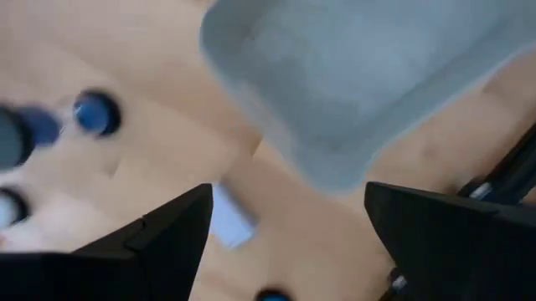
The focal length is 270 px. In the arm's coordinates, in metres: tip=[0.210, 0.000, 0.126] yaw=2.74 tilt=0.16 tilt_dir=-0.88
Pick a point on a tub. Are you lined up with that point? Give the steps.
Tub: pixel (368, 75)
Where the gripper would land: (301, 127)
Offset right in the picture ≈ 0.053 m
Offset up in the picture ≈ 0.045 m
Picture right, in the arm's axes = (cos(yaw), sin(yaw)) = (cos(2.74), sin(2.74)) = (-0.920, 0.391)
Picture up, in the arm's axes = (-sin(yaw), cos(yaw)) = (-0.391, -0.920)
Move = offset right * picture right + offset up * picture up = 0.053 * (-0.920, 0.391) + 0.045 * (-0.391, -0.920) = (-0.066, -0.021) m
New position = tip + move = (0.210, 0.000) + (-0.066, -0.021) = (0.144, -0.021) m
Length of the move = sqrt((-0.066)^2 + (-0.021)^2) = 0.069 m
Lined up (within 0.02 m)? 0.069 >= 0.02, so no
